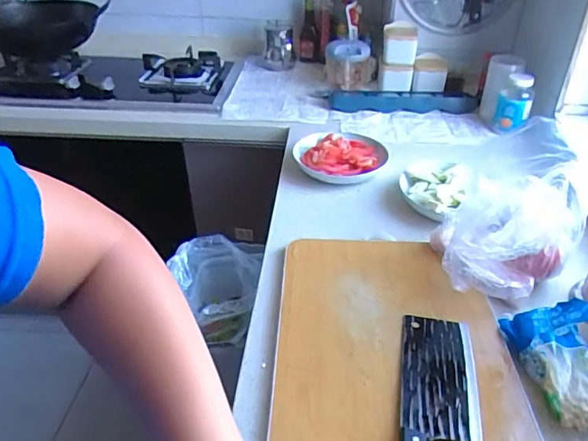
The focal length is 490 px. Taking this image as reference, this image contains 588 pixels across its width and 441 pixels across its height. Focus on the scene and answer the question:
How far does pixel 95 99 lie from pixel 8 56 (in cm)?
37.0

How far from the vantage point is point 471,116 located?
127.0 centimetres

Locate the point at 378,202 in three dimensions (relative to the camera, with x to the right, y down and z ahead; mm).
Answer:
(165, -34, 952)

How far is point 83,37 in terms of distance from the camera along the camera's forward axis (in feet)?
4.699

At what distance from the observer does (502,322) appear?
0.655 m

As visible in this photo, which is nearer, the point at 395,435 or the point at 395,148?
the point at 395,435

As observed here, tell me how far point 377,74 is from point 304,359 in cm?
105.3

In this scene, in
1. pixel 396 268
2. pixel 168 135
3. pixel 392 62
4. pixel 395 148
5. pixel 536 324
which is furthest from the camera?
pixel 392 62

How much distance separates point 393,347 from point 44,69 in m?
1.290

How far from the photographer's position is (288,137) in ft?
3.901

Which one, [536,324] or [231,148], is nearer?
[536,324]

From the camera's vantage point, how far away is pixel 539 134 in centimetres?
72.8

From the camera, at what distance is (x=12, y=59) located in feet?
4.786

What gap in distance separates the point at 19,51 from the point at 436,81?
1.211 m

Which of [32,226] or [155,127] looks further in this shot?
[155,127]

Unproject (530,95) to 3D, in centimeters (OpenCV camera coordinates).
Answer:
(57.4, -30.4, 115.8)

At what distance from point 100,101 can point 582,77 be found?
1190mm

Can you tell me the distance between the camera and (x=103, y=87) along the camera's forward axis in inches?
52.60

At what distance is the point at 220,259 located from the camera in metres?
0.938

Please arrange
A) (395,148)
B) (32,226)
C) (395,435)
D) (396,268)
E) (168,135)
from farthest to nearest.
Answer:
1. (168,135)
2. (395,148)
3. (396,268)
4. (395,435)
5. (32,226)

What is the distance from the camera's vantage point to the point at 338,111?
1260mm

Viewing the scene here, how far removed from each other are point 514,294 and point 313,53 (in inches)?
43.92

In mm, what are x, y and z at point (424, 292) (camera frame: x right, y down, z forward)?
(189, 105, 702)
